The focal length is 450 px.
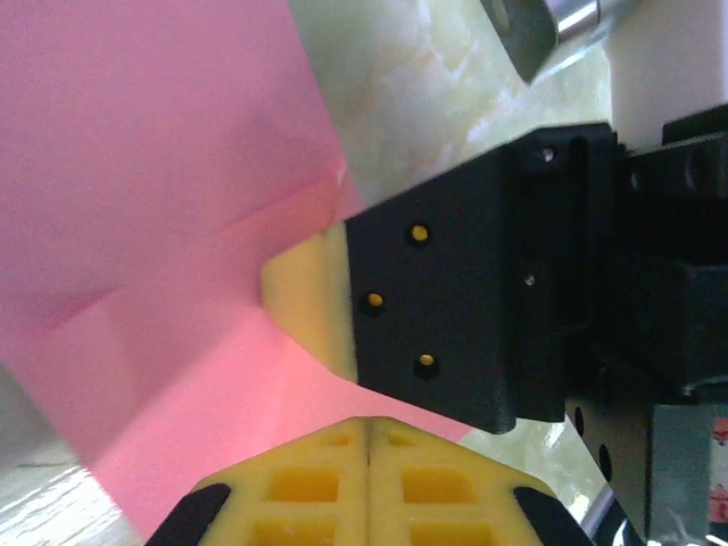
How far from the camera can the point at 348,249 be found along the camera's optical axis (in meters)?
0.093

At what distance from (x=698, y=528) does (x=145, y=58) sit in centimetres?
13.9

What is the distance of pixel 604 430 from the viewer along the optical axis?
0.083 m

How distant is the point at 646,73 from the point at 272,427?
5.13 inches

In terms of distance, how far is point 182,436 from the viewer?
116mm

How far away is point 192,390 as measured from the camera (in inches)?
4.59

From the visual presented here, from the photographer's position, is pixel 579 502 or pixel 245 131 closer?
pixel 245 131

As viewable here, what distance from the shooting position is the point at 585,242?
0.089m

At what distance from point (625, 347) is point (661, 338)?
1.3 cm

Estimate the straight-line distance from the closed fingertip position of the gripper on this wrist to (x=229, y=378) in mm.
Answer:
47

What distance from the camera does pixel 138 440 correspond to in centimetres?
10.9

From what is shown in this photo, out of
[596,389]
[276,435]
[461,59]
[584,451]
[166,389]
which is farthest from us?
[584,451]

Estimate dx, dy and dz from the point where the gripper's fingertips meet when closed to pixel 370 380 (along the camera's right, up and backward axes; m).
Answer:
(0.000, 0.006, -0.002)

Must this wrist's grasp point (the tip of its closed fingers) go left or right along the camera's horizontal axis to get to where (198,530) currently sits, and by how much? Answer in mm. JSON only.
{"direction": "left", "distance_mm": 21}

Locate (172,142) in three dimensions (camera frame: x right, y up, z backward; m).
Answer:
(-0.046, 0.031, -0.107)

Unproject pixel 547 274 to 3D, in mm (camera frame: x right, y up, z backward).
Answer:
(37, 0, -90)

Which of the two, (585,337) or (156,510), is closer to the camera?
(585,337)

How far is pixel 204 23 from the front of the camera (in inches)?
4.29

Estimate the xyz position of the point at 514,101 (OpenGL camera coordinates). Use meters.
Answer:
(0.064, 0.072, -0.189)

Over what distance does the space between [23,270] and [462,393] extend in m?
0.095

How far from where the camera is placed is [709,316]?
61mm

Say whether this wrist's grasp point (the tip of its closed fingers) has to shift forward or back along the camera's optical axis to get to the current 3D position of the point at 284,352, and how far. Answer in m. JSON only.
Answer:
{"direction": "forward", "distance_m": 0.037}

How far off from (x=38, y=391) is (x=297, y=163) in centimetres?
8.4

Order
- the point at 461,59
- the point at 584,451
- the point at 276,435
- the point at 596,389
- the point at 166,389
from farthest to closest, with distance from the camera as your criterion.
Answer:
the point at 584,451 → the point at 461,59 → the point at 276,435 → the point at 166,389 → the point at 596,389

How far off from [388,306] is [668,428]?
51mm

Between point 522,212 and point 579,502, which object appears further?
point 579,502

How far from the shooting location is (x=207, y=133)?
0.369 feet
